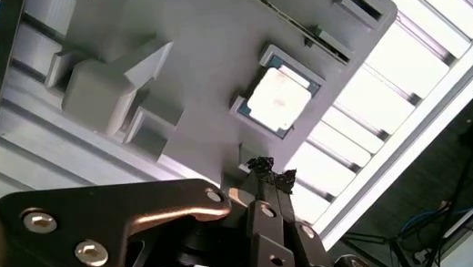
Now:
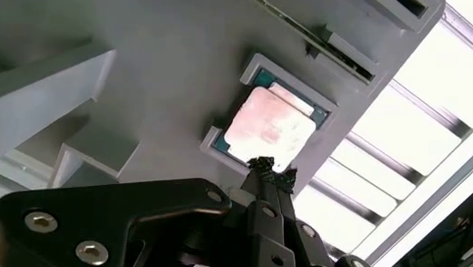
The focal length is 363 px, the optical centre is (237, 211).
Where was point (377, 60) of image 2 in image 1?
[353, 49]
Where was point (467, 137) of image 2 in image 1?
[419, 104]
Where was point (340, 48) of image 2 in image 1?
[327, 41]
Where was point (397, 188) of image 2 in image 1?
[371, 144]
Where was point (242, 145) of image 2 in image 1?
[259, 109]
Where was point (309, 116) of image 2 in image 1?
[306, 88]
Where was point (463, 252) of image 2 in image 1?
[445, 231]
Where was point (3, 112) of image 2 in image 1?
[131, 76]
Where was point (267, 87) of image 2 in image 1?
[278, 68]
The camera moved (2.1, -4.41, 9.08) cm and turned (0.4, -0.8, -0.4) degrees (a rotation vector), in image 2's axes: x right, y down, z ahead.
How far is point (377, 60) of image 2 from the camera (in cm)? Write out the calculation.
Same point in image 1: (353, 49)
Lens distortion: small
With the camera's turn undone = (353, 49) rotated by (-0.4, 0.8, 0.4) degrees = (359, 52)
Parallax in x = 359 - 377 = -18 px
Pixels from centre = 359 - 237 = 122 px
Depth = (focal length * move right - pixels from centre * move ahead) / parallax = (363 * 2.1 - 122 * 9.08) / (-18) = (762.3 - 1107.76) / (-18) = -345.46 / (-18) = 19.2 cm
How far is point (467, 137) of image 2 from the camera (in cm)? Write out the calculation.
Same point in image 1: (419, 104)
Lens distortion: small
With the camera's turn undone = (419, 104) rotated by (-0.4, 0.8, 0.4) degrees = (426, 107)
Parallax in x = 426 - 467 = -41 px
Pixels from centre = 426 - 237 = 189 px
Depth = (focal length * move right - pixels from centre * move ahead) / parallax = (363 * 2.1 - 189 * 9.08) / (-41) = (762.3 - 1716.12) / (-41) = -953.82 / (-41) = 23.3 cm
